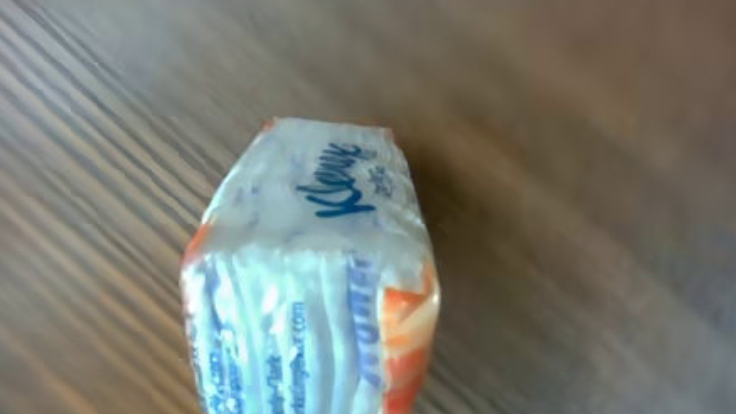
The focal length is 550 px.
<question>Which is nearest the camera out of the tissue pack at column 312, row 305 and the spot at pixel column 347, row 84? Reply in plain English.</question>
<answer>Weighing the tissue pack at column 312, row 305 against the spot at pixel column 347, row 84 for camera distance, the nearer is the tissue pack at column 312, row 305.</answer>
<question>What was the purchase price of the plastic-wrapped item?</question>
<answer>The purchase price cannot be determined from the photograph.</answer>
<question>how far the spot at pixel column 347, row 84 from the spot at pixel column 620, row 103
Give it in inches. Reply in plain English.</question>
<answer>Taking depth into account, the spot at pixel column 347, row 84 and the spot at pixel column 620, row 103 are 1.9 in apart.</answer>
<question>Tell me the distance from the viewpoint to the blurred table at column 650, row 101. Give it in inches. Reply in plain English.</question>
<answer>The range from the camera to the blurred table at column 650, row 101 is 3.8 in.</answer>
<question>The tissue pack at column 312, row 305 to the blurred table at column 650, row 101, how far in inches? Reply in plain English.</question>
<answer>The estimated distance from the blurred table at column 650, row 101 to the tissue pack at column 312, row 305 is 2.8 in.</answer>
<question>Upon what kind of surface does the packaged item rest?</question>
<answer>On a brown wood-grain surface.</answer>
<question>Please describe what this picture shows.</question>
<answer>The picture shows a Kleenex tissue pack in white plastic wrapping with orange and blue markings, resting on a brown, wood-grained surface that is partly blurred.</answer>
